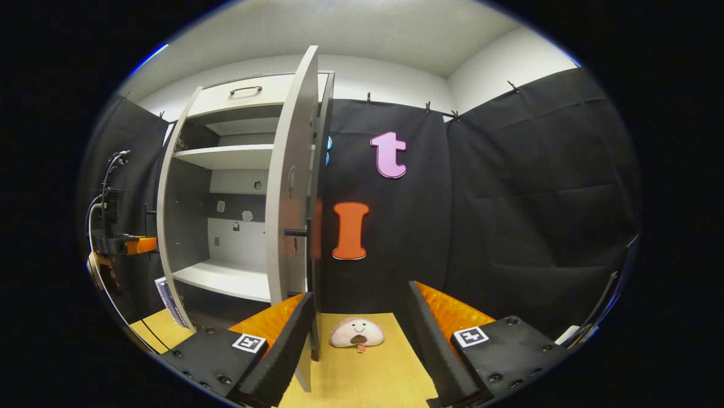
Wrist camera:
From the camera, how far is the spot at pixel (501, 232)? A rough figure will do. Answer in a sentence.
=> Its depth is about 815 millimetres.
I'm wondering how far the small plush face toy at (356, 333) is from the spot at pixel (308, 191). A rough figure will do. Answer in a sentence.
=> I get 634 millimetres.
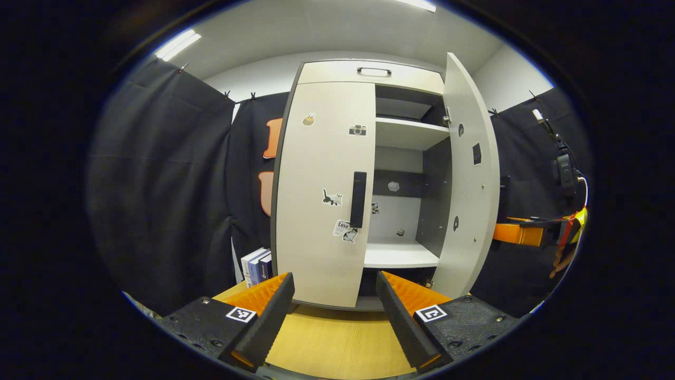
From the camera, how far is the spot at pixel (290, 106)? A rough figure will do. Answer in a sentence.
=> Its depth is about 441 millimetres.
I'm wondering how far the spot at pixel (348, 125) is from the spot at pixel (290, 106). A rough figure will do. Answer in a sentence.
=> I get 199 millimetres.
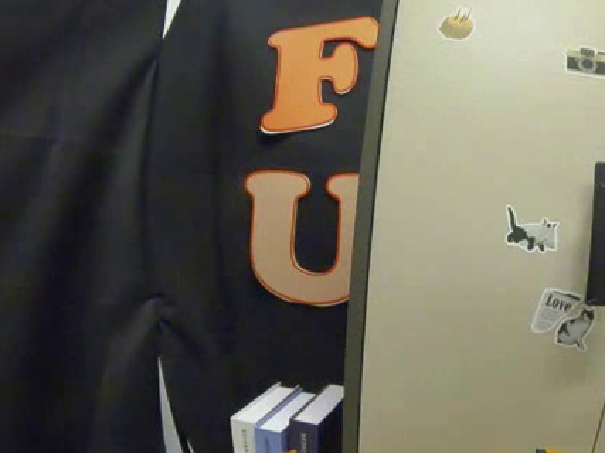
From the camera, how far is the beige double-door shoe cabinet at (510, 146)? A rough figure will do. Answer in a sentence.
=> Its depth is about 391 millimetres.
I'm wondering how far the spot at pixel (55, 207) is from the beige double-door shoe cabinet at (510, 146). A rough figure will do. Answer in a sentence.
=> I get 829 millimetres.
